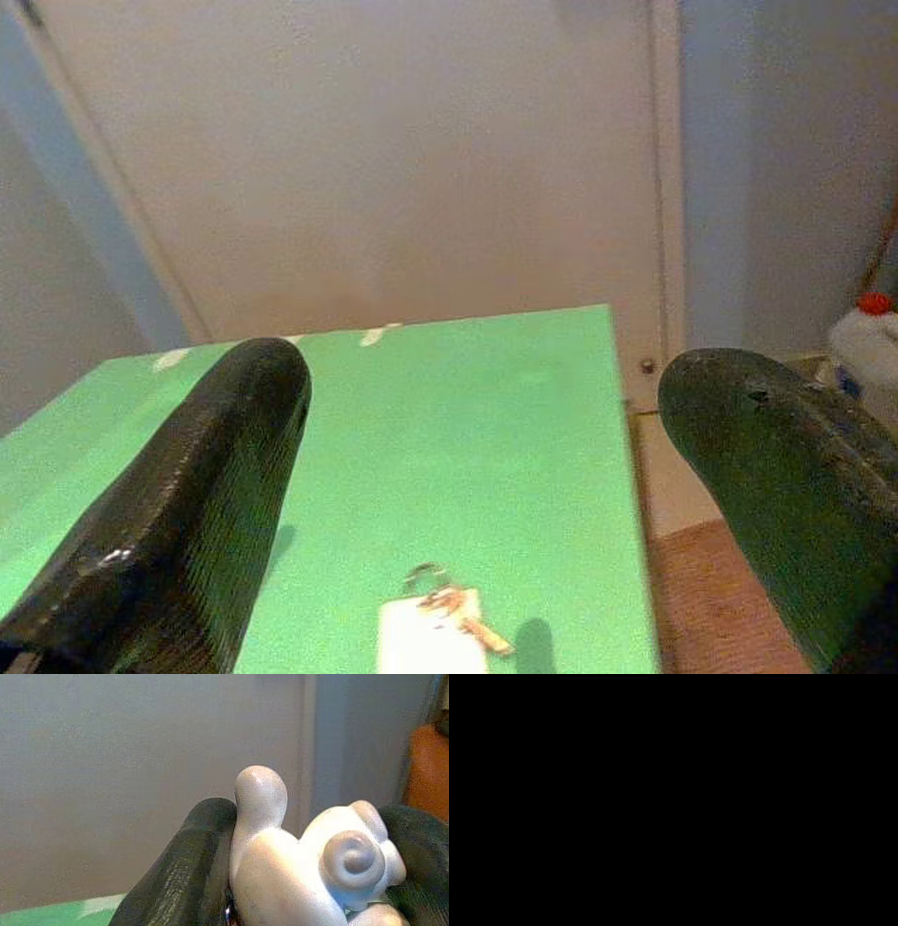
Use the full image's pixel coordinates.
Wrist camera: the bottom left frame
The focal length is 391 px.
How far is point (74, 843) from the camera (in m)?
0.862
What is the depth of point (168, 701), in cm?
84.7
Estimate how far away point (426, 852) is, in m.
0.073
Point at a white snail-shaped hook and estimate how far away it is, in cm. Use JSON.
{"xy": [308, 884], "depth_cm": 7.2}
